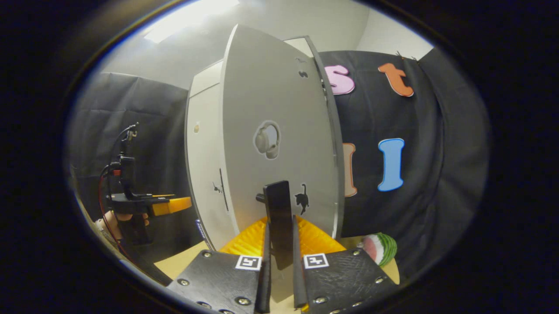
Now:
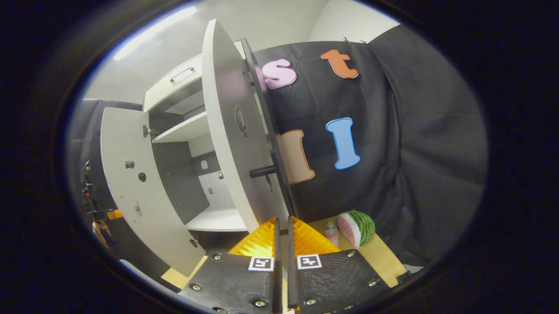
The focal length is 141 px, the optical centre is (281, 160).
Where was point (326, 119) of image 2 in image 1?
[380, 136]
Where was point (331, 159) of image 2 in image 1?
[376, 179]
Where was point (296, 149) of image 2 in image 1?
[347, 163]
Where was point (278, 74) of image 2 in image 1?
[336, 81]
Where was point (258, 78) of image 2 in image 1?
[328, 80]
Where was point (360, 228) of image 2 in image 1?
[384, 251]
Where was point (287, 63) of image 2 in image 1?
[345, 70]
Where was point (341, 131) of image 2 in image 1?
[392, 152]
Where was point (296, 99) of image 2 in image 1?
[352, 110]
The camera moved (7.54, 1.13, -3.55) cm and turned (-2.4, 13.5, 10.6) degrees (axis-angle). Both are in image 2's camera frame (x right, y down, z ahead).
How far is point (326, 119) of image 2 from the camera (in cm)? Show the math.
Same point in image 1: (380, 136)
Lens distortion: too large to triangulate
Estimated depth ~ 70.2 cm
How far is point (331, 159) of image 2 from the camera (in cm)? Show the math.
Same point in image 1: (376, 179)
Lens distortion: too large to triangulate
Estimated depth ~ 74.9 cm
